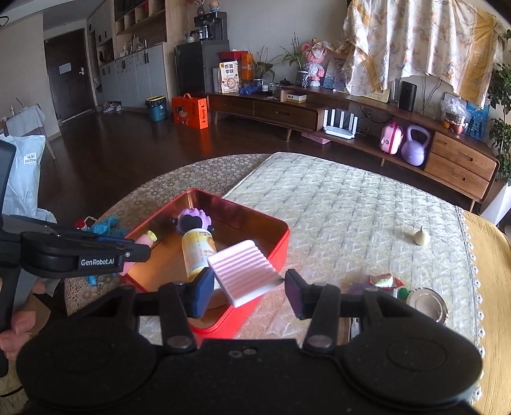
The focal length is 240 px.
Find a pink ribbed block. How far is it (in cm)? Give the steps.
Position in the image: (245, 275)
Endpoints: (219, 284), (266, 258)
Span in the image = √((266 − 219)² + (284 − 258)²) = 54 px
True span ≈ 3.4 cm
Distance = focal length × true span ÷ span in the image = 240 × 3.4 ÷ 54 = 15.1 cm
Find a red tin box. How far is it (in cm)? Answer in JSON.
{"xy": [236, 223], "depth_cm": 37.5}
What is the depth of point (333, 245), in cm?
36.6
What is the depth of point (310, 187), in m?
0.493
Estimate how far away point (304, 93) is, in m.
1.672
